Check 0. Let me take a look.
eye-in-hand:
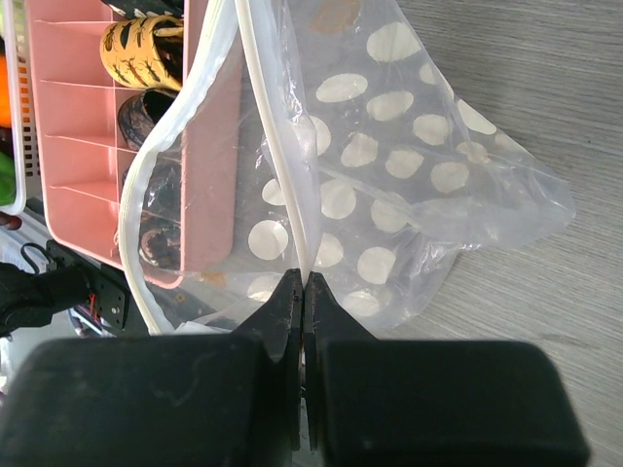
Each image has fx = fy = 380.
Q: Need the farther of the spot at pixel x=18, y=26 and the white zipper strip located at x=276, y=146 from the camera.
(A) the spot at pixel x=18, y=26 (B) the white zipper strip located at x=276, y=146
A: A
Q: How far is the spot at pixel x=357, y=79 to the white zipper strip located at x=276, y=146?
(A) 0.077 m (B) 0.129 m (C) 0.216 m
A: C
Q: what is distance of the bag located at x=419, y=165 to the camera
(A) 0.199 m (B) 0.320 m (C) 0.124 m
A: B
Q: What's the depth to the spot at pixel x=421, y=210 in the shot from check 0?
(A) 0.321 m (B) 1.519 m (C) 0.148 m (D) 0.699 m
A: A
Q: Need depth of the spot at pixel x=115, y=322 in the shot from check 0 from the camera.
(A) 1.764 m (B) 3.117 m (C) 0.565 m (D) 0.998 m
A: C
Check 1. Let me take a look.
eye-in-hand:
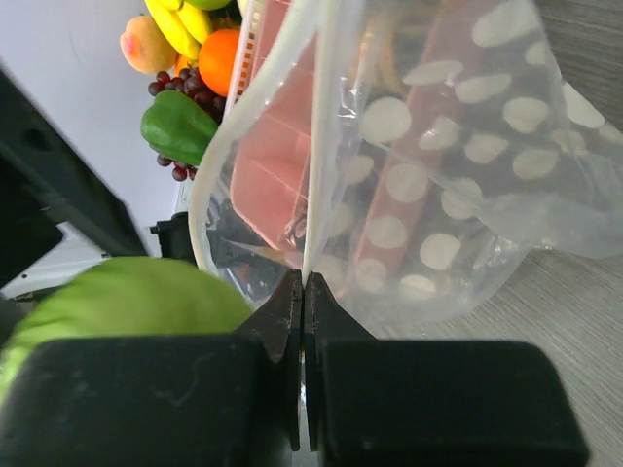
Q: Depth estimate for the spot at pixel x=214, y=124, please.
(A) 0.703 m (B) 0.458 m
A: B
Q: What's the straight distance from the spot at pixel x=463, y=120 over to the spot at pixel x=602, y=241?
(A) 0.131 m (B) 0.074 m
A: A
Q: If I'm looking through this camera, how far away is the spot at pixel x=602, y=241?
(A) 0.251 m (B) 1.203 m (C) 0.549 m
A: A
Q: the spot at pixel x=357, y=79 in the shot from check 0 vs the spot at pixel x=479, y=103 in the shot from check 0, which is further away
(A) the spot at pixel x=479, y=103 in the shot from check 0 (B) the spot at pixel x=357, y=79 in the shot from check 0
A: B
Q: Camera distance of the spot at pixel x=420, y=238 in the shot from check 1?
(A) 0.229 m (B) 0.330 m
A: B
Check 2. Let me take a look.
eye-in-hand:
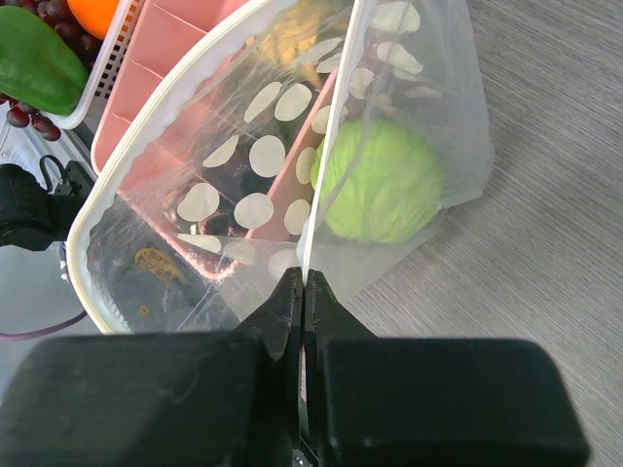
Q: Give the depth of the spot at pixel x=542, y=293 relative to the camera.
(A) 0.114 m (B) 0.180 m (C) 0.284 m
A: C
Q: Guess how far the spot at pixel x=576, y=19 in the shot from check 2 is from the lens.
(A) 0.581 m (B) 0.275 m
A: B
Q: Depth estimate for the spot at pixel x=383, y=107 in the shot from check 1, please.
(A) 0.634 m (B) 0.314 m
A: B
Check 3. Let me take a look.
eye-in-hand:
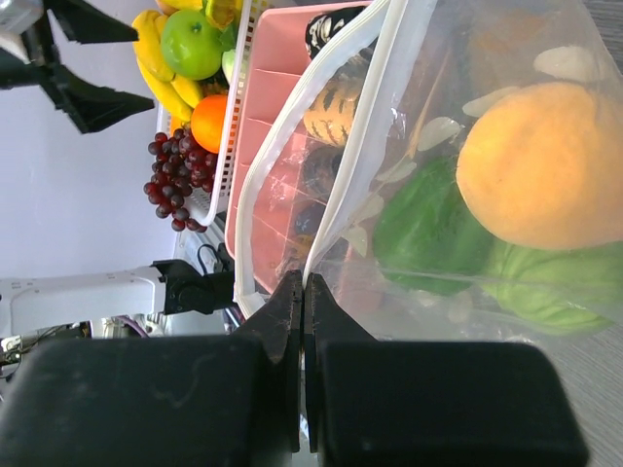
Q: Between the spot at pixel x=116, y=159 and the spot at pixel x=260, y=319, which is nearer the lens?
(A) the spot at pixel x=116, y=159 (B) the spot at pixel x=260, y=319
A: B
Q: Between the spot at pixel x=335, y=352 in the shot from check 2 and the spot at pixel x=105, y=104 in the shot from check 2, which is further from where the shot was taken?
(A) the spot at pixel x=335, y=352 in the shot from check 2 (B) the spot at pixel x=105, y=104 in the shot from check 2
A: B
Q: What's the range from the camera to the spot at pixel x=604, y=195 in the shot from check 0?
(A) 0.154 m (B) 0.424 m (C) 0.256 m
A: C
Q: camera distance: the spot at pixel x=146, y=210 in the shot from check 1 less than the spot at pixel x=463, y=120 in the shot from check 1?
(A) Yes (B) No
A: B
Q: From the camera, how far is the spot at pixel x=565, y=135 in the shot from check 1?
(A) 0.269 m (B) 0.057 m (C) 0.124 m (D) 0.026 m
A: A
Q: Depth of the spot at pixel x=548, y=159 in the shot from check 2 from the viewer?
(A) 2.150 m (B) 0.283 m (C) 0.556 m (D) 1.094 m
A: B
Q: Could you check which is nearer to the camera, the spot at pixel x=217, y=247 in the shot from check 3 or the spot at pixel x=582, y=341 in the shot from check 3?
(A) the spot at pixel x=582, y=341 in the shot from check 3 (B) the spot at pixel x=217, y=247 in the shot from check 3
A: A
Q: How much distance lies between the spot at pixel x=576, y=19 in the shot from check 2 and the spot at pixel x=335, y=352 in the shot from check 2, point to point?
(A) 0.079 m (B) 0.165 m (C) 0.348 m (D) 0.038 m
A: C
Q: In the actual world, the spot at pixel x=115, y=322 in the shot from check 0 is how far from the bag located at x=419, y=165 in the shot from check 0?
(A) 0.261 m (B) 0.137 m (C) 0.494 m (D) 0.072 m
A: C
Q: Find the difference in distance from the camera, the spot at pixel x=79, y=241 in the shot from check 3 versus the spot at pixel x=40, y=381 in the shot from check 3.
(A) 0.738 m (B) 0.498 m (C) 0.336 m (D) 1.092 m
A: A
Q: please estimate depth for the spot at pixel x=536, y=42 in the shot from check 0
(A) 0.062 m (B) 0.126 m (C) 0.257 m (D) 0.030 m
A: C
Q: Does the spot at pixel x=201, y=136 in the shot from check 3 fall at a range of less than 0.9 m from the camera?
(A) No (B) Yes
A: B
